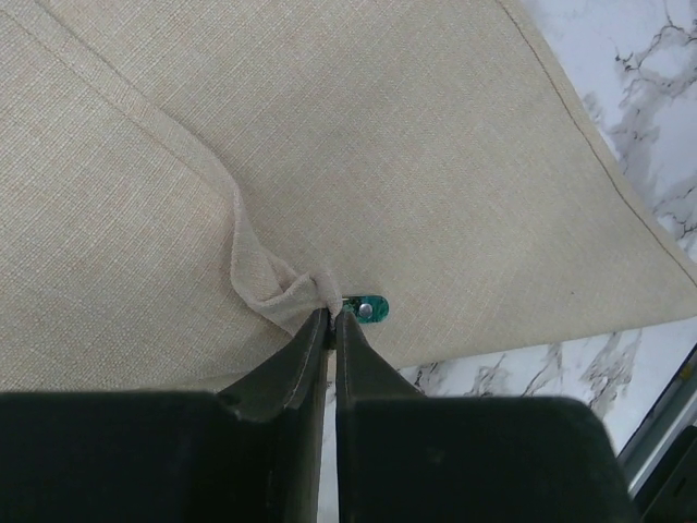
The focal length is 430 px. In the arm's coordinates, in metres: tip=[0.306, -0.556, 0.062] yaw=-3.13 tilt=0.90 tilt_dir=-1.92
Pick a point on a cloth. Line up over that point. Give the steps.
Cloth: at (410, 147)
Spot straight below the gripper: (306, 308)
Error right in the image ≈ 0.052 m
Error up in the image ≈ 0.071 m
Image right, in the arm's axes = (cos(yaw), sin(yaw)) = (cos(-3.13), sin(-3.13)) = (-1.000, -0.012)
Image up, in the arm's axes = (-sin(yaw), cos(yaw)) = (0.012, -1.000)
Move = error right × image right + error up × image up = 0.052 × (-1.000, -0.012) + 0.071 × (0.012, -1.000) = (-0.051, -0.072) m
Goal = tip + move = (0.306, -0.556) + (-0.051, -0.072) = (0.255, -0.628) m
Length of the move = √((-0.051)² + (-0.072)²) = 0.088 m
Already lined up (within 0.02 m)? 0.088 ≥ 0.02, so no
